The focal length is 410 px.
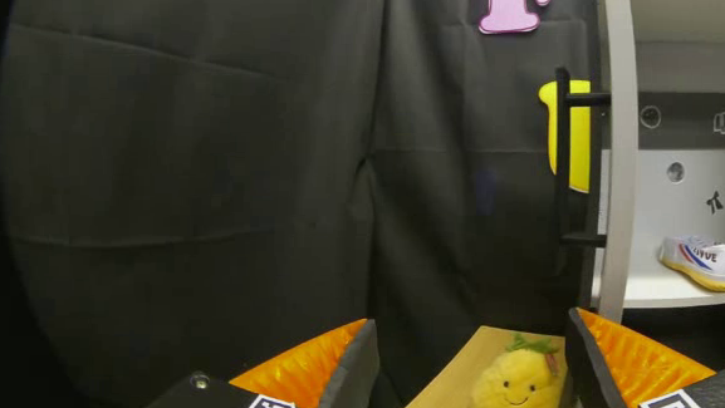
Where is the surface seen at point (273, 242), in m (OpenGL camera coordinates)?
(-0.256, -0.130, -1.120)

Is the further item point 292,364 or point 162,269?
point 162,269

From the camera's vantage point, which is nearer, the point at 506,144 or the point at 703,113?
the point at 703,113

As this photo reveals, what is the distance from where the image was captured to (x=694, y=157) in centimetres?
56.9

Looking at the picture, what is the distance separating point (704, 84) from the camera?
52.8cm

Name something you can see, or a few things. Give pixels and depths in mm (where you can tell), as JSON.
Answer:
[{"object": "long black bar handle", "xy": [564, 158]}, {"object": "tall grey shoe cabinet", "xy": [709, 13], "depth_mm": 369}]

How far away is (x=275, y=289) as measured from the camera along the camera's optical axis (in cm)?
113.1

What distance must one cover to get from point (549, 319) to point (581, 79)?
0.816 m

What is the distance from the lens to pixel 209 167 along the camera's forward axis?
0.951 meters

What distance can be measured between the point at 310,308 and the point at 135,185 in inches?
26.68

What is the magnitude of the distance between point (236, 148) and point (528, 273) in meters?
0.895

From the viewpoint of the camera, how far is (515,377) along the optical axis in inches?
24.86

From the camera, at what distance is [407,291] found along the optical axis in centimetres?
132.7

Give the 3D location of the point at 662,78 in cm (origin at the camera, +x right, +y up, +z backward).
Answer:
(56.9, 25.9, -57.3)

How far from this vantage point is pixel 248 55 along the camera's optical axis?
97.8 cm

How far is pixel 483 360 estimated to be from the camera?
93.6cm

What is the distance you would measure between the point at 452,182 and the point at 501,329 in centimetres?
53.4
